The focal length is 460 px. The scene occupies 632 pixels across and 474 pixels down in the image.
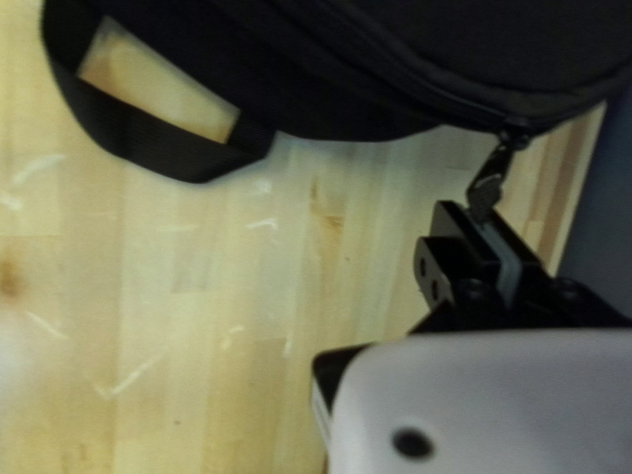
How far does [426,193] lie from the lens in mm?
341

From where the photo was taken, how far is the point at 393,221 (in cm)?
33.2

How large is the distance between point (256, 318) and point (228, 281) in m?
0.035

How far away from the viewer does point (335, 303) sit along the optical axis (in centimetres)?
32.6

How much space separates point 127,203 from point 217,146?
5.5cm

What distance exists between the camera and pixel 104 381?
0.820ft

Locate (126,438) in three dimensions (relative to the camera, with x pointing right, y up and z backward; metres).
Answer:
(-0.113, -0.120, -0.268)

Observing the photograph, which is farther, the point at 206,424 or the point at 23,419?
the point at 206,424

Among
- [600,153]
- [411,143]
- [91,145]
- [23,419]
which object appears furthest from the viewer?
[600,153]

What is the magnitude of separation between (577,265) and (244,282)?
500mm

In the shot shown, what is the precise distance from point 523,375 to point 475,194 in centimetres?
8.6

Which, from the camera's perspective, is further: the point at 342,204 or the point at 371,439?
the point at 342,204

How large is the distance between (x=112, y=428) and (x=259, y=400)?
0.314 ft

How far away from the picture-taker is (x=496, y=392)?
0.073 metres

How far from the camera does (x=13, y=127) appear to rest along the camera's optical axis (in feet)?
0.630

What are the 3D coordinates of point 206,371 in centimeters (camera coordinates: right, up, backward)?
(-6.8, -8.4, -28.5)

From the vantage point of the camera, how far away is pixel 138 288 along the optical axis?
245 mm

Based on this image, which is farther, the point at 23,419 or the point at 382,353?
the point at 23,419

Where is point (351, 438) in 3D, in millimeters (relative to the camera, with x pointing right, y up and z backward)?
(5, -30, -68)

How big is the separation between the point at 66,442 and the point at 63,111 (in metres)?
0.180

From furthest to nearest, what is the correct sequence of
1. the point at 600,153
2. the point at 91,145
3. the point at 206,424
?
the point at 600,153 → the point at 206,424 → the point at 91,145

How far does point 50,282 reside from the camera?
219 mm

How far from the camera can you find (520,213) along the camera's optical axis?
40.9 cm
